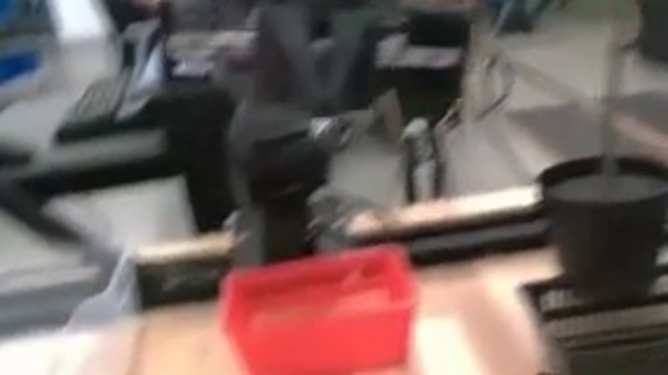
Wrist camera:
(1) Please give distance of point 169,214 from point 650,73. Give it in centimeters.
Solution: 450.4cm or so.
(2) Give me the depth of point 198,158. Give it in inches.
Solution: Estimated at 46.0in.
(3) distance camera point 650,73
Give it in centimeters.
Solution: The depth is 499.1cm.
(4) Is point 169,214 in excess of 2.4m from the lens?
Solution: No.
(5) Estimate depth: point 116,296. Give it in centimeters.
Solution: Looks like 65.2cm.
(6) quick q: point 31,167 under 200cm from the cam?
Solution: Yes.
